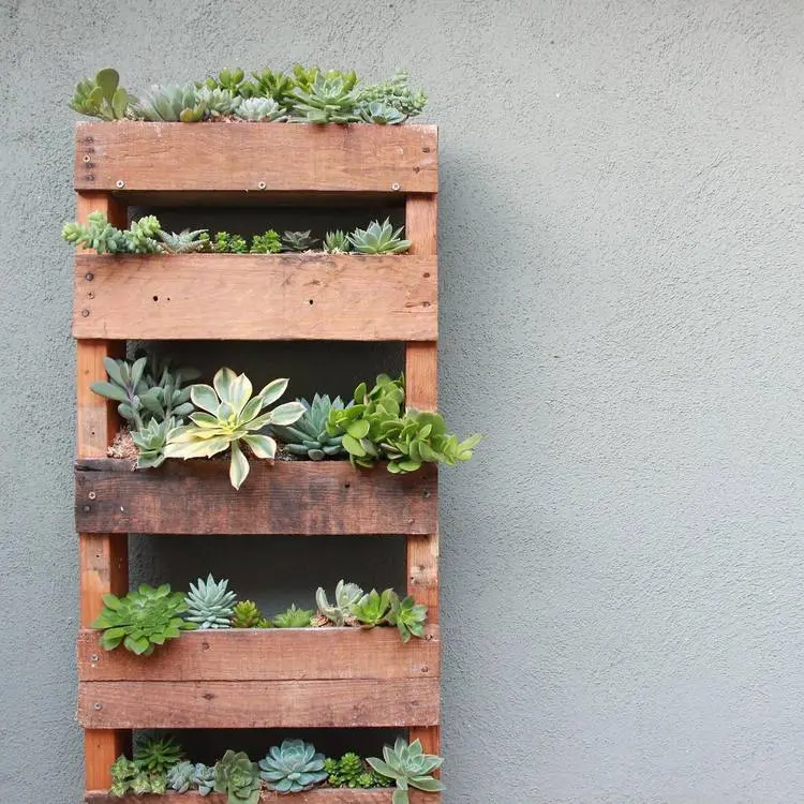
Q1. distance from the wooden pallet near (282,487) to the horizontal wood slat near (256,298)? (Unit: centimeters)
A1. 23.9

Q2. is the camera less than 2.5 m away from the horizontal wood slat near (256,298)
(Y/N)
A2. Y

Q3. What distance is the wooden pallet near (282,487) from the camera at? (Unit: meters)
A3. 1.495

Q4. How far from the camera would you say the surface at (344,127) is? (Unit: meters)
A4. 1.490

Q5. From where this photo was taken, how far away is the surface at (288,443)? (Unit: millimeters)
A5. 1530

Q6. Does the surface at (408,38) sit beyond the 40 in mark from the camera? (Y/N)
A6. Y

